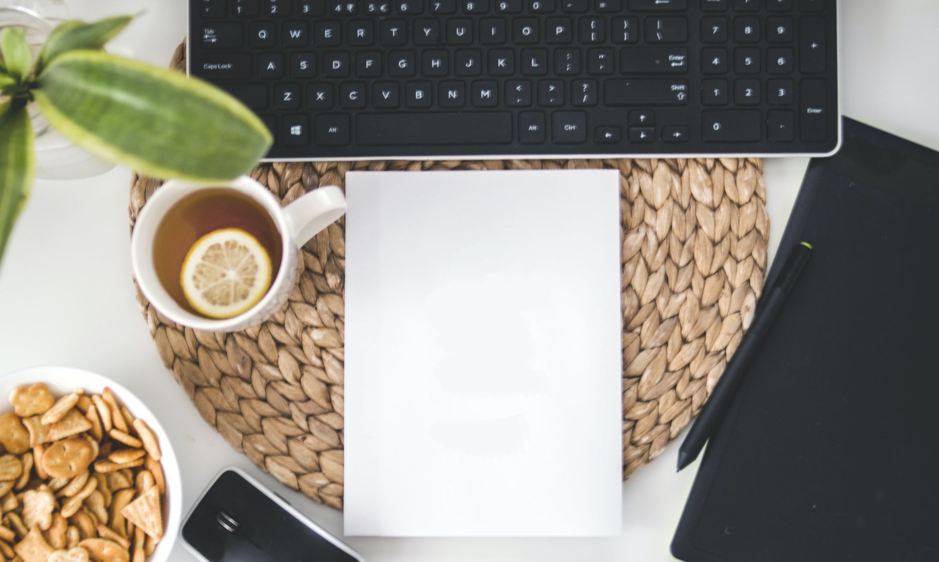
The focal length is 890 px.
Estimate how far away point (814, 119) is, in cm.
52.4
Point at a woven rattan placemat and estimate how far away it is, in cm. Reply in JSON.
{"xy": [660, 314], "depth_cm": 54.4}
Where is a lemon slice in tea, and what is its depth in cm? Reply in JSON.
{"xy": [225, 273], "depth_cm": 48.8}
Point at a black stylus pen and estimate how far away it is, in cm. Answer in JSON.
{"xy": [742, 356], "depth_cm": 53.4}
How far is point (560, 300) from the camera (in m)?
0.529
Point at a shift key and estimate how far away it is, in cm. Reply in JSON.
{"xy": [645, 91], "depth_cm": 52.5}
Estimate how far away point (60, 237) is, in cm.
54.9
